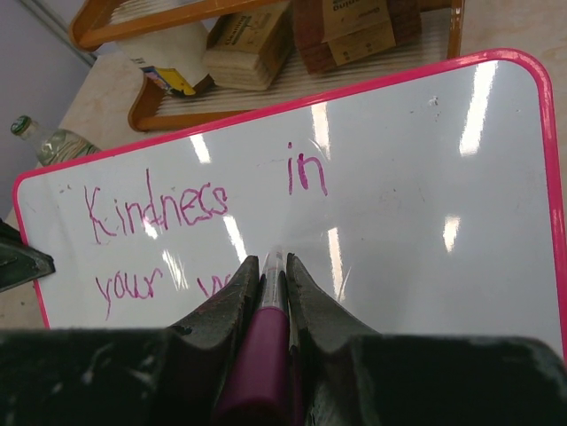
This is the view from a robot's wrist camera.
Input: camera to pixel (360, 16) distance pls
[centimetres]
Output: 40.1 centimetres
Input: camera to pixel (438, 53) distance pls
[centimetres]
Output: 41.8 centimetres
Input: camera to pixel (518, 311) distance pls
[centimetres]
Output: 18.4 centimetres
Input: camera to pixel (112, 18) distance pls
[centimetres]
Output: 49.1 centimetres
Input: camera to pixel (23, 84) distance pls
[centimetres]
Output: 72.4 centimetres
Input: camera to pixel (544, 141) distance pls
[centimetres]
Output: 16.9 centimetres
